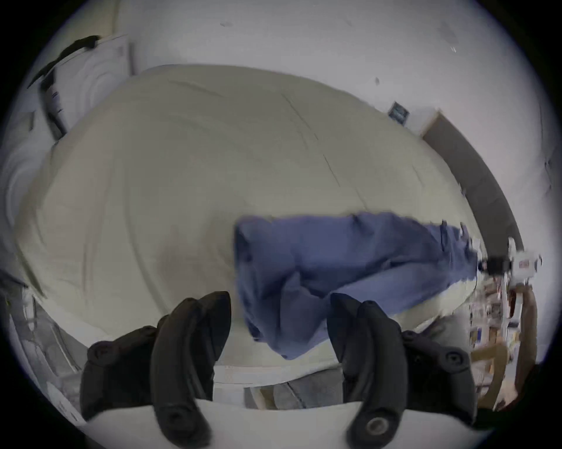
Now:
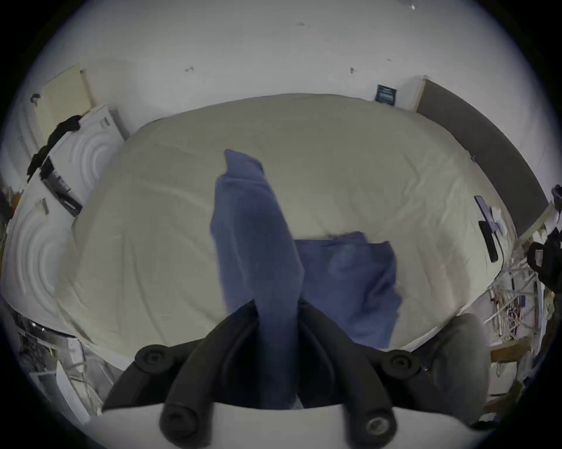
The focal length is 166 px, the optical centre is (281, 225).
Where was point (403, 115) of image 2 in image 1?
[411, 137]
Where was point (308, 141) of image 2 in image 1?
[338, 125]
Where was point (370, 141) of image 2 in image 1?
[387, 145]
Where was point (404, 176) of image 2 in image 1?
[411, 182]
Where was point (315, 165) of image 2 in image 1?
[346, 146]
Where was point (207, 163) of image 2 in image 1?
[238, 108]
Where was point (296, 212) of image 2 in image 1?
[333, 178]
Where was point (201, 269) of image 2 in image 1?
[227, 207]
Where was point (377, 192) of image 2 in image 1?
[393, 186]
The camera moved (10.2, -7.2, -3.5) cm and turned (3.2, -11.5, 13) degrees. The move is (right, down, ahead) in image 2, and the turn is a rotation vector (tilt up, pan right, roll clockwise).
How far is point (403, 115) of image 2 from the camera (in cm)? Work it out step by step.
In image 1: (411, 137)
Lens distortion: too large to triangulate
Depth ≈ 64.4 cm
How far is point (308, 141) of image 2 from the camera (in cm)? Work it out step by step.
In image 1: (338, 125)
Lens distortion: too large to triangulate
Depth ≈ 43.0 cm
